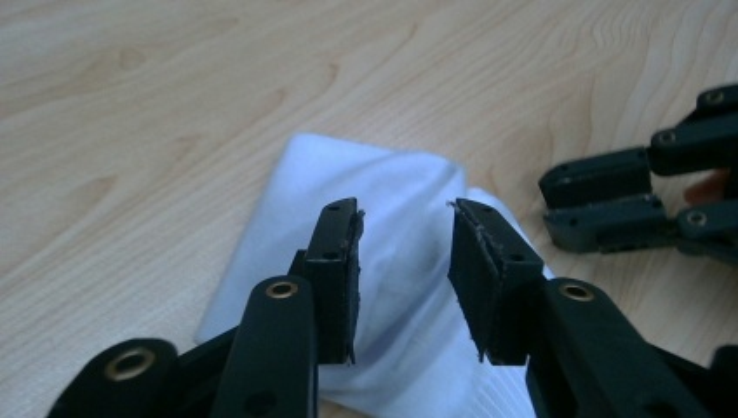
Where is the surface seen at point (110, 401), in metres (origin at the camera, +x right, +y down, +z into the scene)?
(-0.034, 0.025, 0.049)

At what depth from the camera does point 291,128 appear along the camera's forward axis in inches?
6.88

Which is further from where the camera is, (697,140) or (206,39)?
(206,39)

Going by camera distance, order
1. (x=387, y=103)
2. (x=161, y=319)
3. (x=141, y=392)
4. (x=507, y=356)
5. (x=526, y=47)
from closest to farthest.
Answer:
(x=141, y=392)
(x=507, y=356)
(x=161, y=319)
(x=387, y=103)
(x=526, y=47)

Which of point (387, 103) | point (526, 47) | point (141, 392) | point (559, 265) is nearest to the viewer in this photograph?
point (141, 392)

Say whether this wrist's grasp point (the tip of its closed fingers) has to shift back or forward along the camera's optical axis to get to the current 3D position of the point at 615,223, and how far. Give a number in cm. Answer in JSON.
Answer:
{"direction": "forward", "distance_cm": 2.3}

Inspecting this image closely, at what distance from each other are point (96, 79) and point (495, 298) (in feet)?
0.640

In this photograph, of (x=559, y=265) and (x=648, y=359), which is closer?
(x=648, y=359)

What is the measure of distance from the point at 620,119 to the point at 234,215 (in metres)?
0.213

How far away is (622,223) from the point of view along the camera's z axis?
13.6 centimetres

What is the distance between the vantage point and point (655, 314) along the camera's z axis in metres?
0.156

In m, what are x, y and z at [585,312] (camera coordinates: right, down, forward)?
(0.035, 0.017, 0.060)

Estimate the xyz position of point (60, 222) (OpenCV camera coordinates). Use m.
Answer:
(-0.114, 0.005, 0.138)

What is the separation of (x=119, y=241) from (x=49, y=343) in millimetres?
37

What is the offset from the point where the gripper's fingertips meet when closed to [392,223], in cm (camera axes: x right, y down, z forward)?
(-0.1, -0.2, 2.1)

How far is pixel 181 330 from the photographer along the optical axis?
0.415 ft

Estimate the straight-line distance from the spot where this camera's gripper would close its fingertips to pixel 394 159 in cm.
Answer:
5.0

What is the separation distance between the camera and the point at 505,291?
7.1 centimetres

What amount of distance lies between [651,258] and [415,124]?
0.408ft

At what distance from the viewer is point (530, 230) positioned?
0.167m

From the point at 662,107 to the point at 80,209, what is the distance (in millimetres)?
302

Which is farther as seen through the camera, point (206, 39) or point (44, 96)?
point (206, 39)

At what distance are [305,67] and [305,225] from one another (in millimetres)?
101

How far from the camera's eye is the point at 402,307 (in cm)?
11.5

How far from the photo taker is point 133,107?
0.167 m

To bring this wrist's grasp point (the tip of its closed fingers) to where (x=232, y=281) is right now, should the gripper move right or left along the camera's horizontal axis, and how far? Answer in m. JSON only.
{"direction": "left", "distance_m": 0.056}

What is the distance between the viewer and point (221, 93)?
0.587 feet
